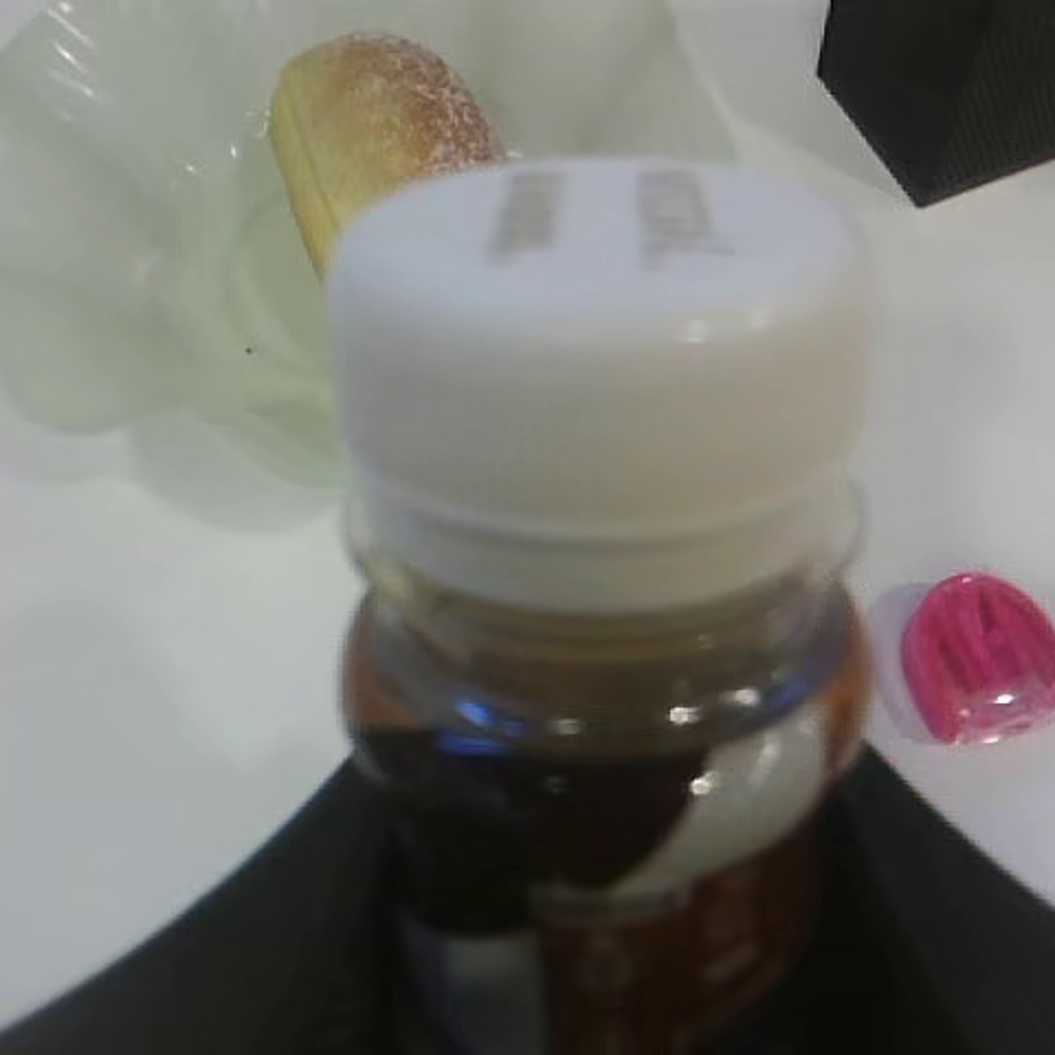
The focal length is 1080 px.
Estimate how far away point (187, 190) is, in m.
0.359
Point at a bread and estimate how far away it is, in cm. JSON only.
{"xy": [370, 115], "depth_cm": 29.8}
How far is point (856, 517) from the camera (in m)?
0.311
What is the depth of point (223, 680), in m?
0.286
